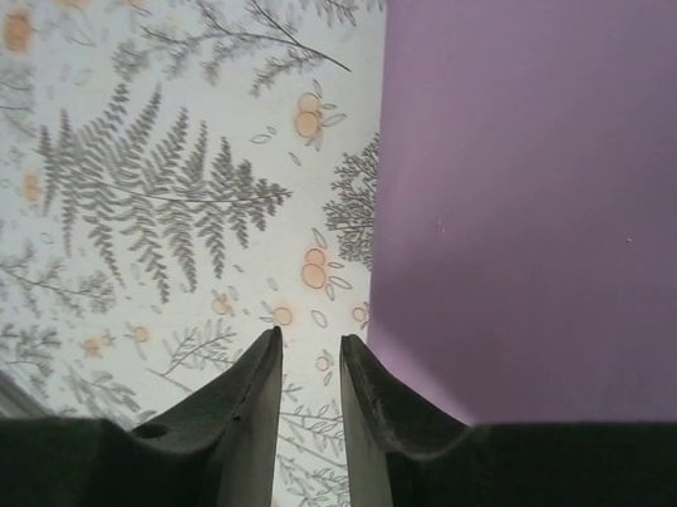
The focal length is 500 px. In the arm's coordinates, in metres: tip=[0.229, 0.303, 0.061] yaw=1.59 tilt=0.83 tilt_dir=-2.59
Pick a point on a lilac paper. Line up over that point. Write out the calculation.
Lilac paper: pixel (543, 282)
Where the gripper would land: (373, 309)
Offset right in the image ≈ 0.059 m
Offset up in the image ≈ 0.015 m
Image right, in the arm's axes = (cos(yaw), sin(yaw)) = (cos(1.59), sin(1.59)) = (-0.019, 1.000)
Image up, in the arm's axes = (-sin(yaw), cos(yaw)) = (-1.000, -0.019)
Move = offset right × image right + offset up × image up = 0.059 × (-0.019, 1.000) + 0.015 × (-1.000, -0.019) = (-0.016, 0.059) m
Goal = tip + move = (0.229, 0.303) + (-0.016, 0.059) = (0.213, 0.362) m
Distance to move = √((-0.016)² + 0.059²) = 0.061 m
Lined up before the move (within 0.02 m)? 0.061 ≥ 0.02, so no
